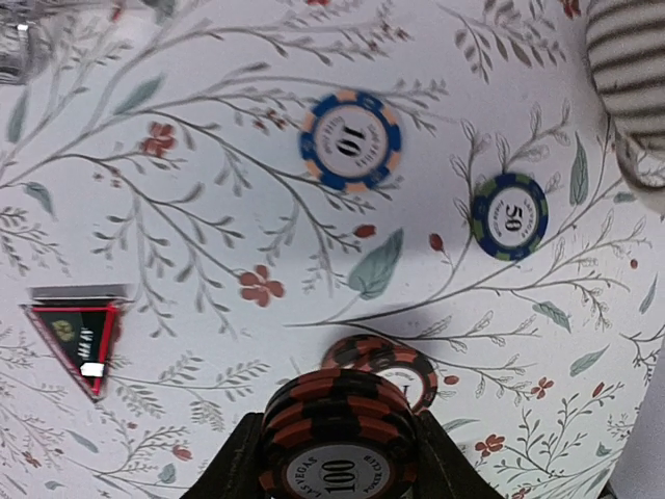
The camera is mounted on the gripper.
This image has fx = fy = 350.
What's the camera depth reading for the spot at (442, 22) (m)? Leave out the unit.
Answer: 0.125
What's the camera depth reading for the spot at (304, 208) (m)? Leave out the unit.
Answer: 0.139
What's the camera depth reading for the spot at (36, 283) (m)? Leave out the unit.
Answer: 0.139
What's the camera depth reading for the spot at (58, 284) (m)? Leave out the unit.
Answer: 0.140
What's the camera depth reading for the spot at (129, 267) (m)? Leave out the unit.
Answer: 0.141
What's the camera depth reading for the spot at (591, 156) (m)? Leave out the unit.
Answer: 0.139
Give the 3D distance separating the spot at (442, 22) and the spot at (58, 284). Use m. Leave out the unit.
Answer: 0.217
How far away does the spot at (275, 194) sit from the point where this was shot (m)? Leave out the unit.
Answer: 0.137
